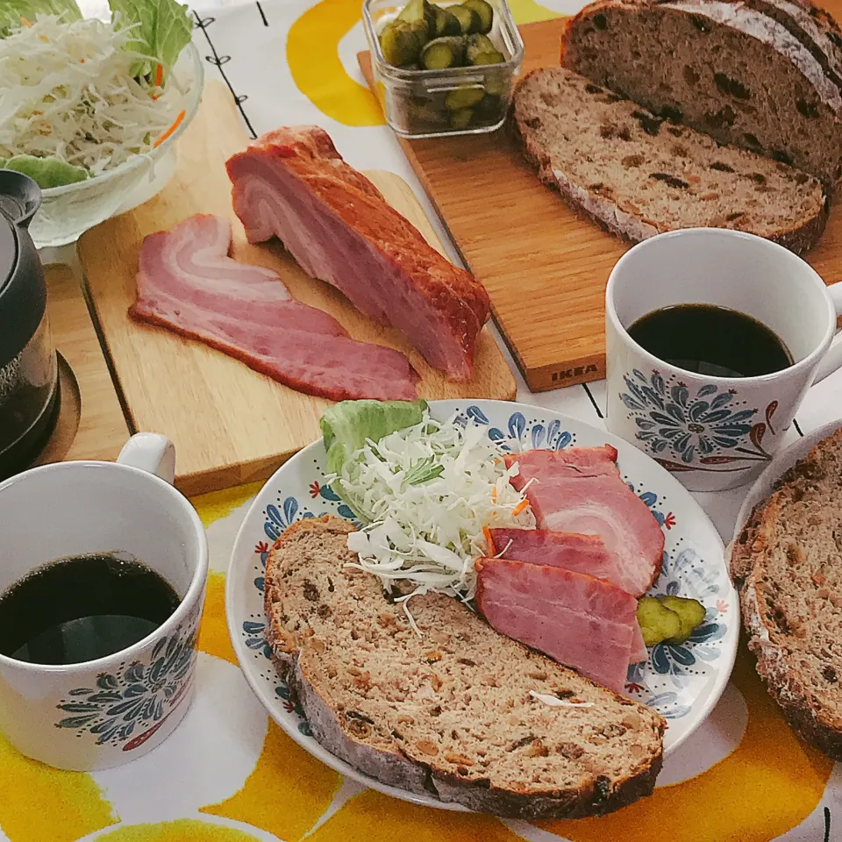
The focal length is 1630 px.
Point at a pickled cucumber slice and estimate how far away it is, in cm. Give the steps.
Location: (657, 621)
Edge pixels: (641, 597), (668, 638)
Size in pixels = √((668 − 641)² + (638 − 597)²) = 49 px
Real size ≈ 2.0 cm
Depth = focal length × real size ÷ size in pixels = 1630 × 2.0 ÷ 49 = 66.5 cm
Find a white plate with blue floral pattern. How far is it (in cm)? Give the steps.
Location: (517, 429)
Edge pixels: (232, 562), (731, 583)
Size in pixels = √((731 − 232)² + (583 − 562)²) = 499 px
Real size ≈ 21.0 cm
Depth = focal length × real size ÷ size in pixels = 1630 × 21.0 ÷ 499 = 68.6 cm
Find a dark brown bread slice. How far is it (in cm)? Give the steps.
Location: (445, 695)
Edge pixels: (266, 596), (641, 796)
Size in pixels = √((641 − 266)² + (796 − 596)²) = 425 px
Real size ≈ 16.5 cm
Depth = focal length × real size ÷ size in pixels = 1630 × 16.5 ÷ 425 = 63.3 cm
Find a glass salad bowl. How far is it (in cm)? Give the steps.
Location: (122, 179)
Edge pixels: (45, 247), (203, 67)
Size in pixels = √((203 − 45)² + (247 − 67)²) = 240 px
Real size ≈ 12.2 cm
Depth = focal length × real size ÷ size in pixels = 1630 × 12.2 ÷ 240 = 82.9 cm
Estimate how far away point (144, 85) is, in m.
0.869
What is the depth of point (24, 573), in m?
0.644
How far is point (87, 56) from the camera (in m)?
0.850
